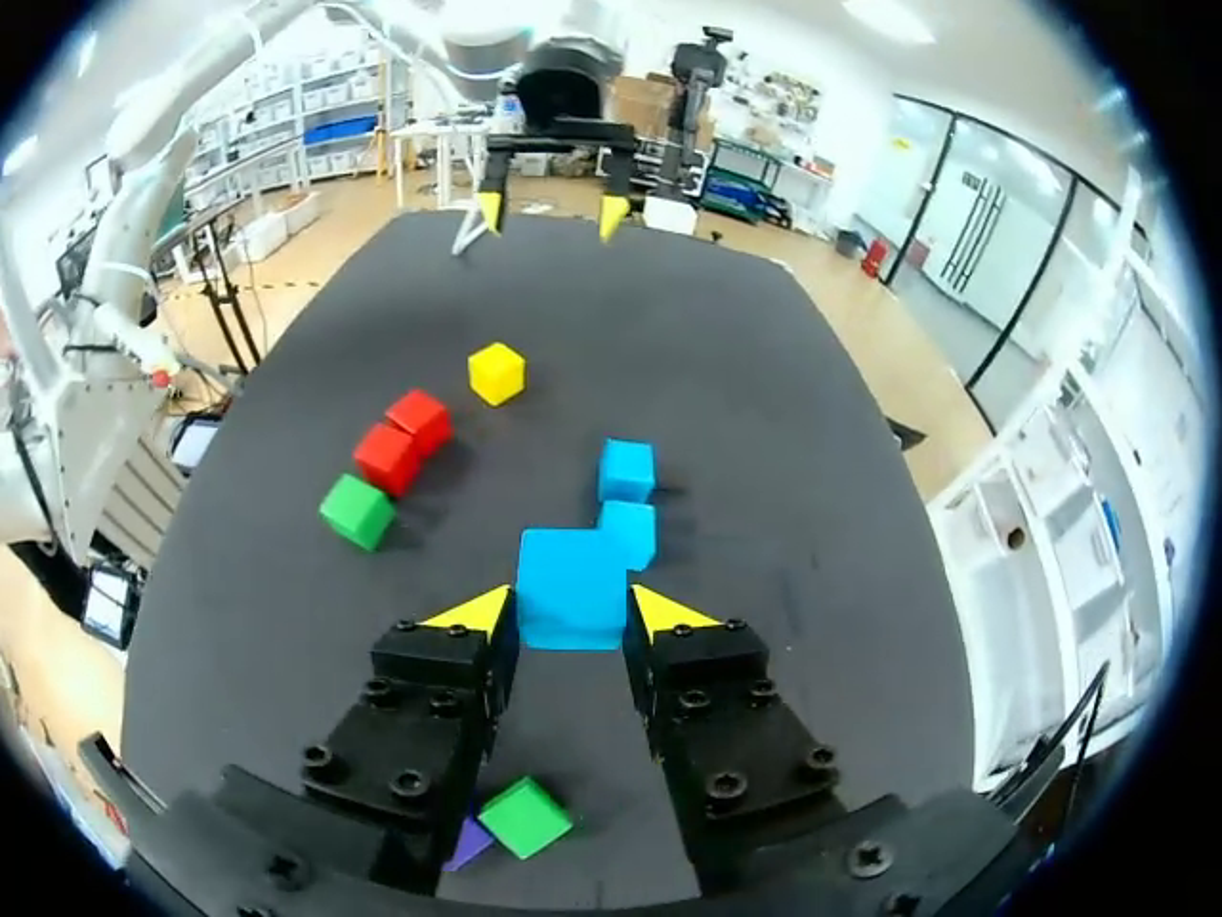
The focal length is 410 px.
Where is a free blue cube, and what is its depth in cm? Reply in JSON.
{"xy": [569, 591], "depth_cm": 10.2}
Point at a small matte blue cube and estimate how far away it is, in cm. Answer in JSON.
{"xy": [625, 467], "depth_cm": 24.8}
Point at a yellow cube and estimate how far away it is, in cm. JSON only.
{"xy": [499, 371], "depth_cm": 28.8}
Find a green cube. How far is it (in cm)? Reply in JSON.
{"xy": [358, 511], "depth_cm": 20.1}
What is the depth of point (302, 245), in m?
2.028
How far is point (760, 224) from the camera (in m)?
3.354
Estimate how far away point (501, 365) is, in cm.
29.1
